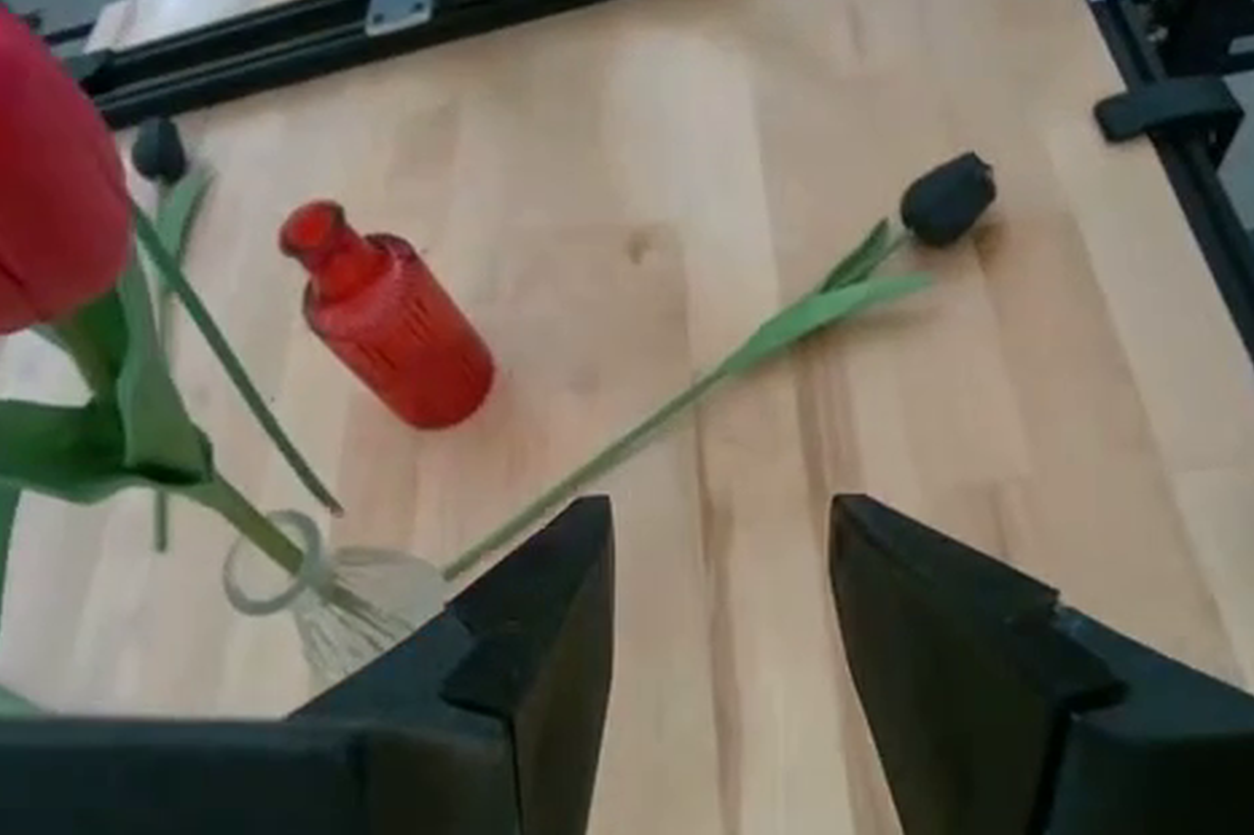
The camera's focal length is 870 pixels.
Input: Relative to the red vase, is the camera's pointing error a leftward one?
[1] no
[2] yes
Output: [1] no
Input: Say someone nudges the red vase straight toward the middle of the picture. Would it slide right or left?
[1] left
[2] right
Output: [2] right
